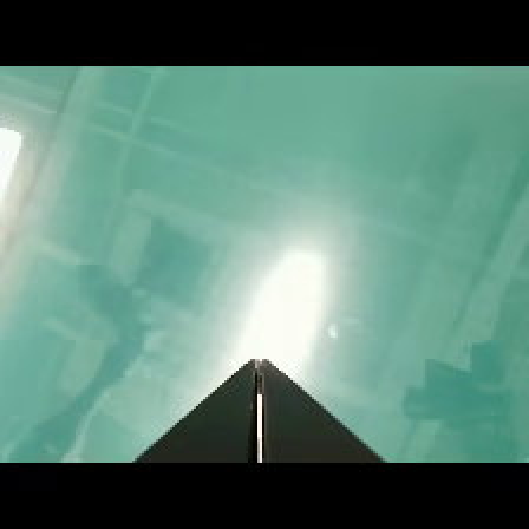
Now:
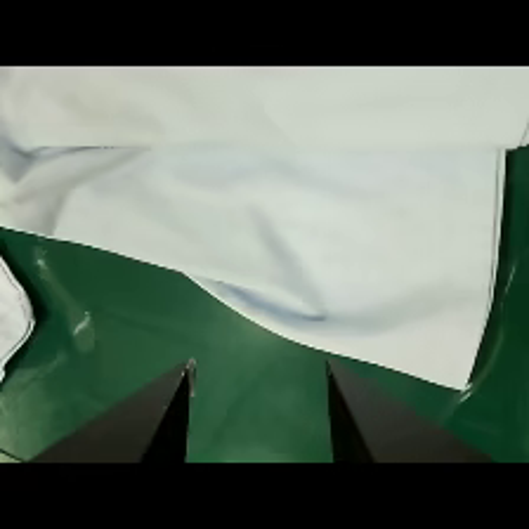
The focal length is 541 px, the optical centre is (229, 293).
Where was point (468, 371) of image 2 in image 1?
out of view
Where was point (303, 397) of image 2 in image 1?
out of view
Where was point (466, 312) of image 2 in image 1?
out of view
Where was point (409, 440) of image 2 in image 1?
on the gripper
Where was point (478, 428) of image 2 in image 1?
out of view
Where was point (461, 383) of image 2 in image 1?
out of view
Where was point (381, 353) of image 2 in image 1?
out of view
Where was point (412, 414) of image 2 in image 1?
on the gripper
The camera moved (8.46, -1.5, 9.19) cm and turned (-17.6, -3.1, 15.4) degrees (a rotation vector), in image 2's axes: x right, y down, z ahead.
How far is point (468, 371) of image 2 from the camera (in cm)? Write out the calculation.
Match in image 1: out of view, so can't triangulate
Depth ≈ 30.0 cm
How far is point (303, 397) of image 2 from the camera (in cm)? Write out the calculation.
Match in image 1: out of view, so can't triangulate
Depth ≈ 35.2 cm
